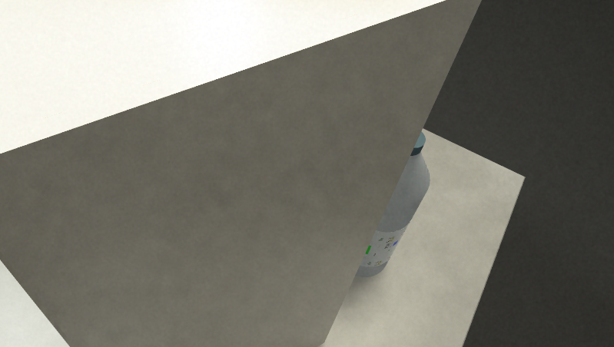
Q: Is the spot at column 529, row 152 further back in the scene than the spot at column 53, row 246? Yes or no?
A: Yes.
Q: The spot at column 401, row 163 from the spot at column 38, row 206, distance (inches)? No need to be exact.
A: 11
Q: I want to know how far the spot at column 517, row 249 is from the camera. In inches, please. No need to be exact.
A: 65
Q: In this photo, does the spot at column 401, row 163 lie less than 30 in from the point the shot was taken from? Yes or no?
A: Yes.
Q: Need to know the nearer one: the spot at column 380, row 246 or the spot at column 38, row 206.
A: spot at column 38, row 206
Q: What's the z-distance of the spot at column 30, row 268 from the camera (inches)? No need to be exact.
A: 11
